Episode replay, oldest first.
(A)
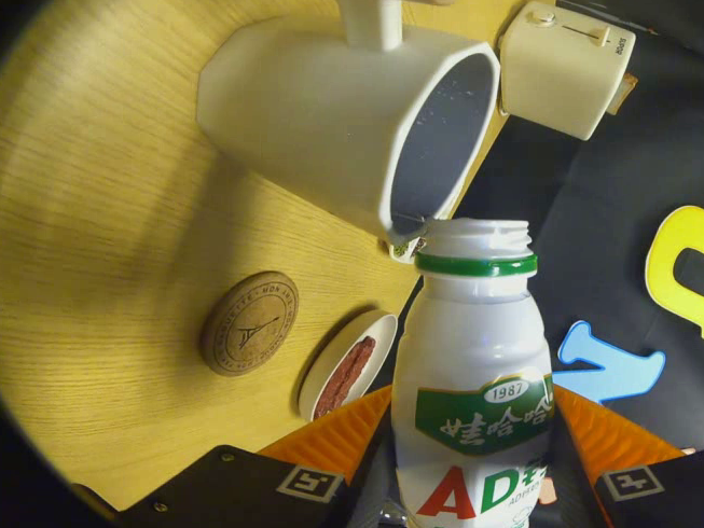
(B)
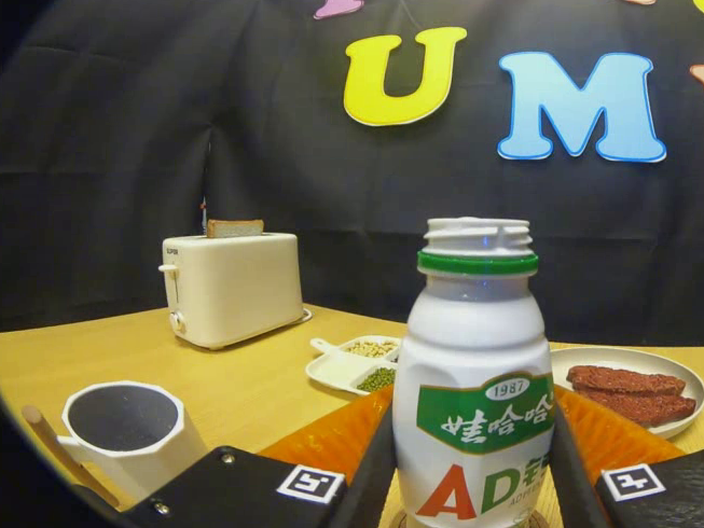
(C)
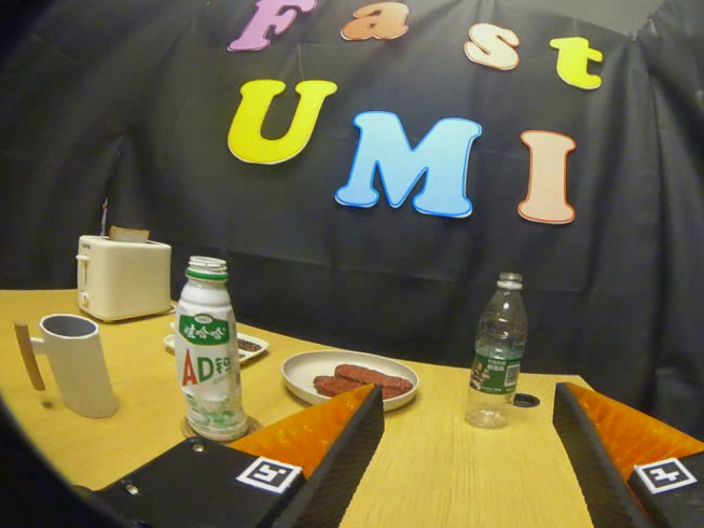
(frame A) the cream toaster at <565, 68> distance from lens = 0.278 m
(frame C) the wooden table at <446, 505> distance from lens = 0.222 m
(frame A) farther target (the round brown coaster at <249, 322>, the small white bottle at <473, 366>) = the round brown coaster
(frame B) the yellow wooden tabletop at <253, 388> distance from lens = 0.350 m
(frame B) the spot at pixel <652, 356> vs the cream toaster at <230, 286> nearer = the spot at pixel <652, 356>
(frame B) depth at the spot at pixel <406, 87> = 0.654 m
